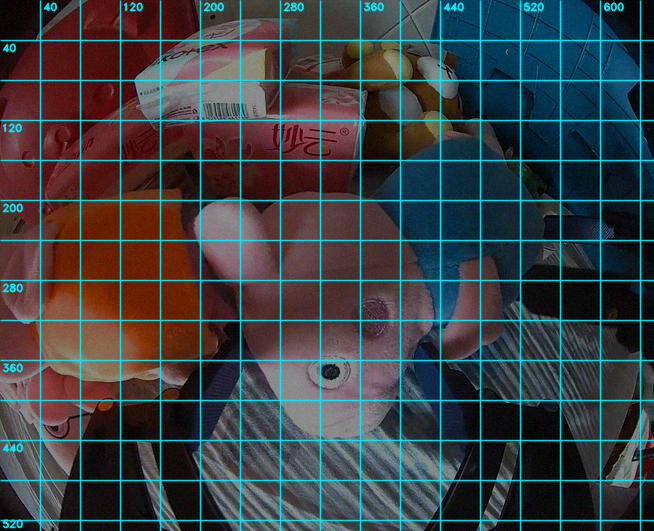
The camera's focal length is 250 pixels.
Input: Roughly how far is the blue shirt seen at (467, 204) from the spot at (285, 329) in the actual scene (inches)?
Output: The distance is about 3.7 inches.
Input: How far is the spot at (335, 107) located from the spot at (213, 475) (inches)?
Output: It's about 8.8 inches.
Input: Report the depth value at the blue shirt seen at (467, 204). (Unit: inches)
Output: About 3.8 inches from the camera.
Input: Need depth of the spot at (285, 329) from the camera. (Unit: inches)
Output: I'd say 3.6 inches.
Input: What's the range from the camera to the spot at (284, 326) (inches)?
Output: The depth is 3.6 inches.
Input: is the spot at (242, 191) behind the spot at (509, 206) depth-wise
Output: Yep
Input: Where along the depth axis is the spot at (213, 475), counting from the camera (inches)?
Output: Its depth is about 4.2 inches.
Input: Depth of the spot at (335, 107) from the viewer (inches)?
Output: Close to 4.4 inches.
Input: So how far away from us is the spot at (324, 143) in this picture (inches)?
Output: Somewhere near 5.0 inches.
